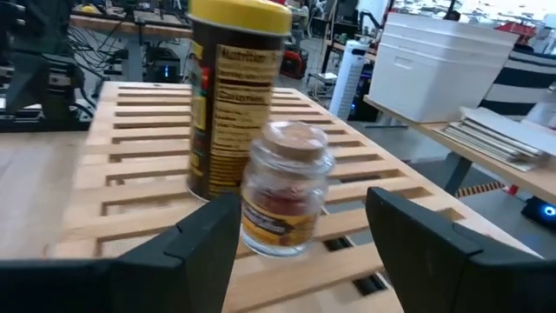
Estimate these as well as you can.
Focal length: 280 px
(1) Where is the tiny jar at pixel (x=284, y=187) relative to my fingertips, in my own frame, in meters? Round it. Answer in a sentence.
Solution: I can touch the tiny jar at pixel (x=284, y=187) with my fingertips by moving 0.01 m left, 0.00 m up and 0.01 m forward.
